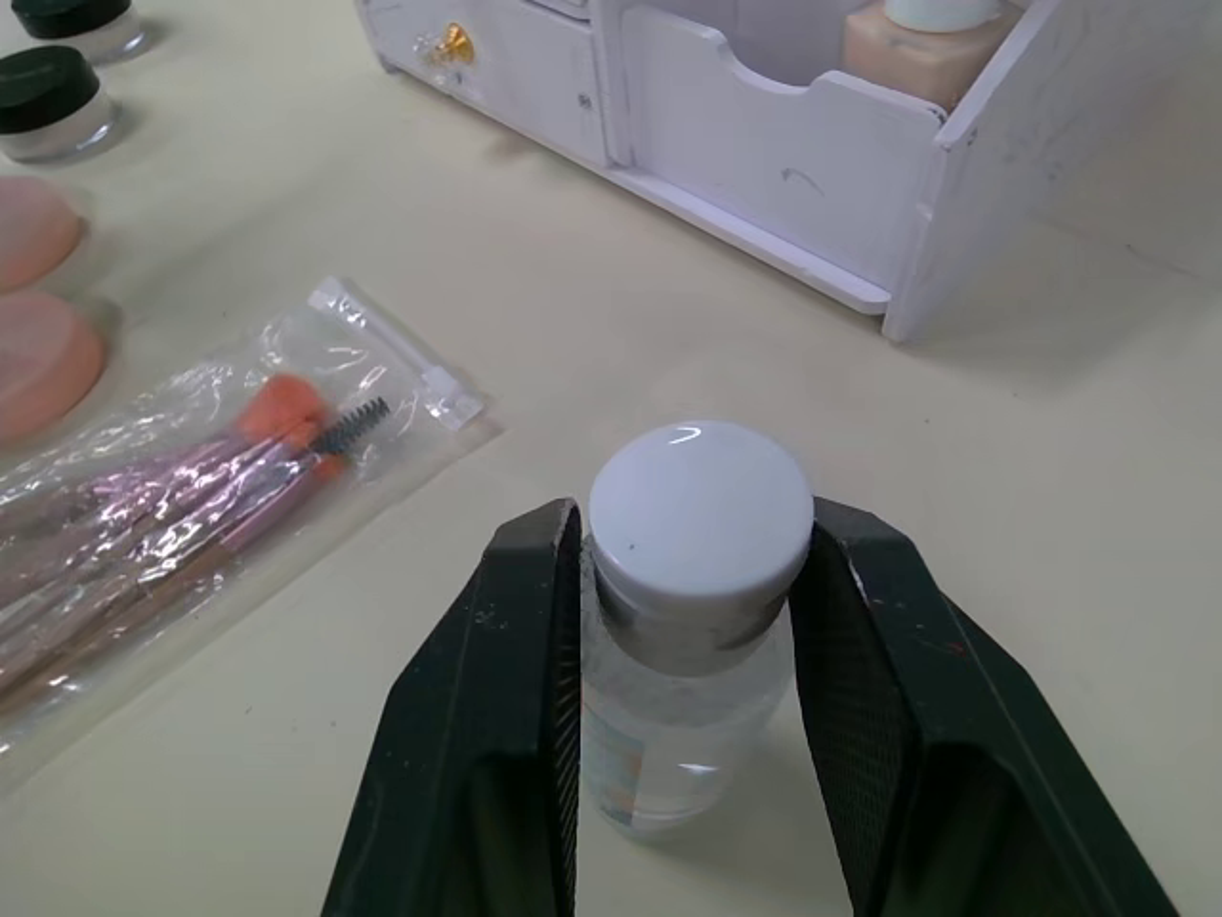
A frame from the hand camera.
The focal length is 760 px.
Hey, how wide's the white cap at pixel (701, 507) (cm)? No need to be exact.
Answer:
2
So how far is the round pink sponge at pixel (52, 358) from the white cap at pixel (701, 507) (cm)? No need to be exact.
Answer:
25
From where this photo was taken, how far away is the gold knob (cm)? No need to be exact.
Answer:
29
